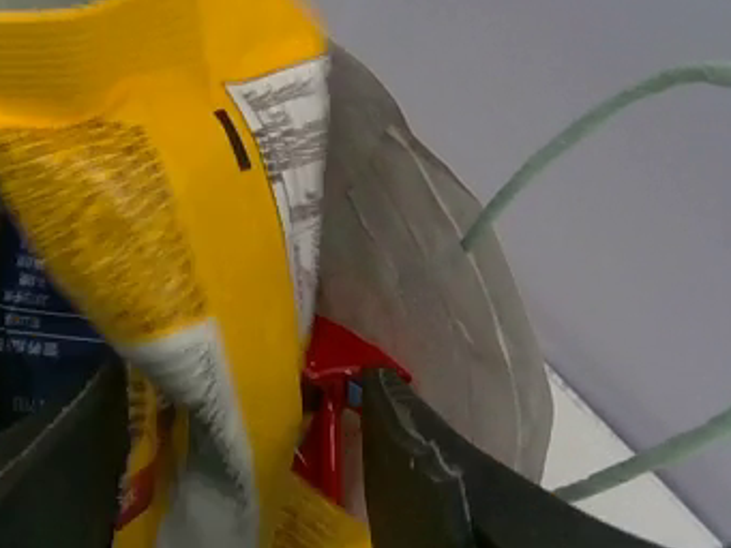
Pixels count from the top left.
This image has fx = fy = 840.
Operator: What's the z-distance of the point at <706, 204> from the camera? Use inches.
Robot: 16.4 in
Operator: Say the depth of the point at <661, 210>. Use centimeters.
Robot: 43.4 cm
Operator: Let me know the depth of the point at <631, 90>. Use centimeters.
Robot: 39.8 cm
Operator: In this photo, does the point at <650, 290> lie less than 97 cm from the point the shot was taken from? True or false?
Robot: true
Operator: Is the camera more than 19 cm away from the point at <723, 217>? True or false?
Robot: true
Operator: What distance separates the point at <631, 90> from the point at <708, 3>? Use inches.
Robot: 1.9 in
